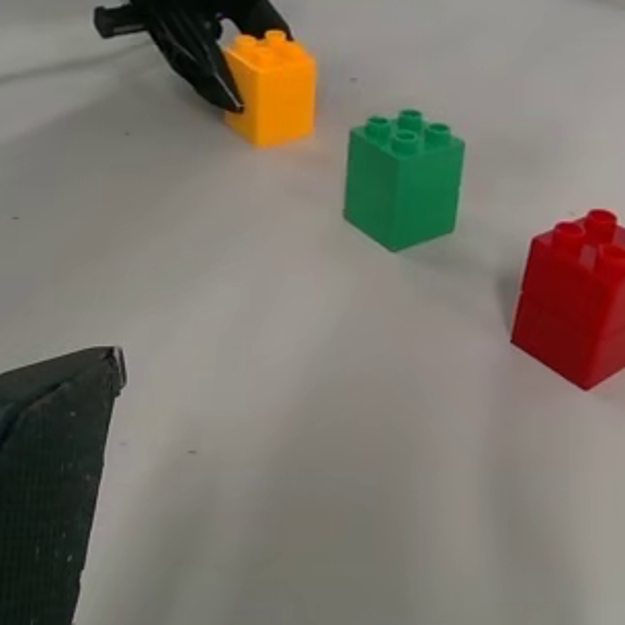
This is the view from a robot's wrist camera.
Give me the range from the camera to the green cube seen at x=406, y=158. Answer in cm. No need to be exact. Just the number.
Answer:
29
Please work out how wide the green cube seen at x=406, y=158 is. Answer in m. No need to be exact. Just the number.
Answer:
0.04
